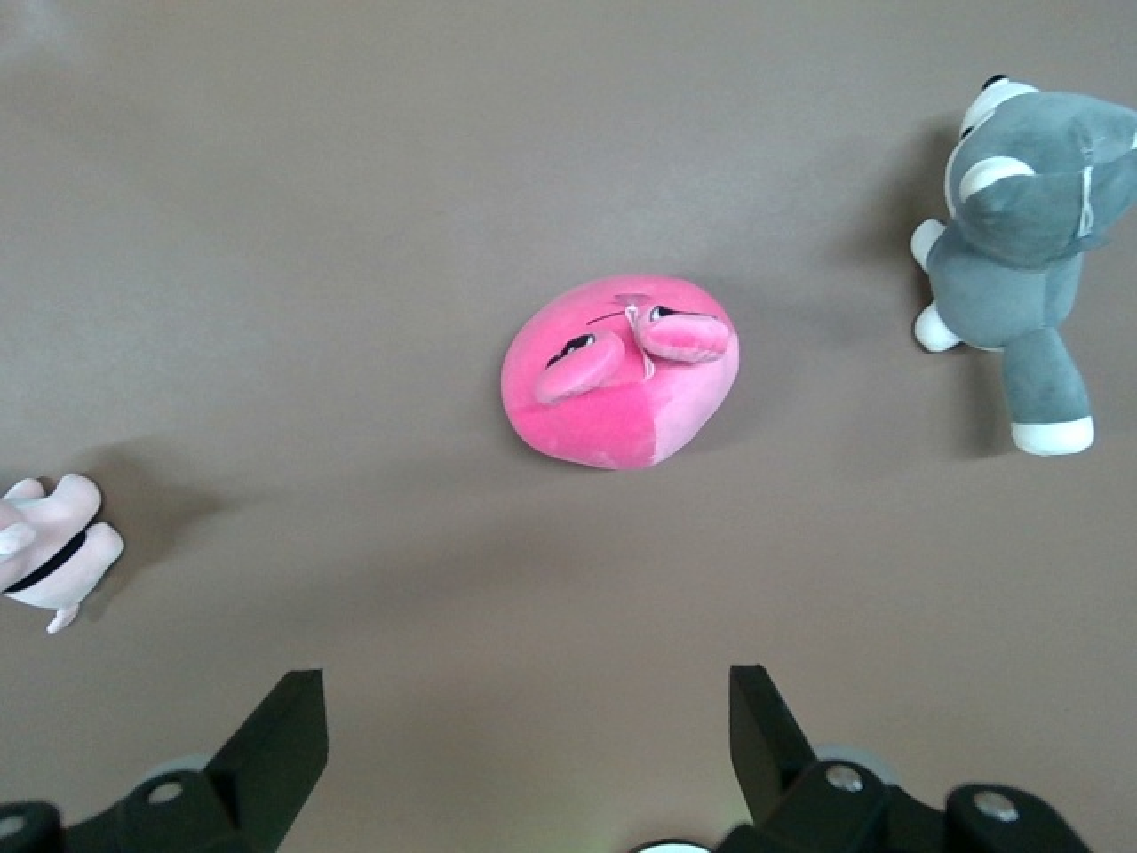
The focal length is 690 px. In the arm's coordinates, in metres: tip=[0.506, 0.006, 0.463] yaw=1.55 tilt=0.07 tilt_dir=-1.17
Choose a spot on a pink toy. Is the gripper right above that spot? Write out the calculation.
Pink toy: at (617, 372)
Where the gripper would land: (582, 443)
Offset right in the picture ≈ 0.025 m
Offset up in the picture ≈ 0.055 m
Picture right, in the arm's axes = (cos(yaw), sin(yaw)) = (cos(1.55), sin(1.55)) = (0.021, 1.000)
Picture up, in the arm's axes = (-sin(yaw), cos(yaw)) = (-1.000, 0.021)
Move = offset right · picture right + offset up · picture up = 0.025 · (0.021, 1.000) + 0.055 · (-1.000, 0.021) = (-0.054, 0.026) m
Goal = tip + move = (0.506, 0.006) + (-0.054, 0.026) = (0.452, 0.032) m
Length of the move = √((-0.054)² + 0.026²) = 0.060 m
Lined up (within 0.02 m)? 0.060 ≥ 0.02, so no
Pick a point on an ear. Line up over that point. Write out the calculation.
Ear: at (581, 368)
Where the gripper would land: (582, 443)
Offset right in the picture ≈ 0.003 m
Offset up in the picture ≈ 0.059 m
Picture right, in the arm's axes = (cos(yaw), sin(yaw)) = (cos(1.55), sin(1.55)) = (0.021, 1.000)
Picture up, in the arm's axes = (-sin(yaw), cos(yaw)) = (-1.000, 0.021)
Move = offset right · picture right + offset up · picture up = 0.003 · (0.021, 1.000) + 0.059 · (-1.000, 0.021) = (-0.059, 0.004) m
Goal = tip + move = (0.506, 0.006) + (-0.059, 0.004) = (0.447, 0.010) m
Length of the move = √((-0.059)² + 0.004²) = 0.059 m
Lined up already (within 0.02 m)? 0.059 ≥ 0.02, so no
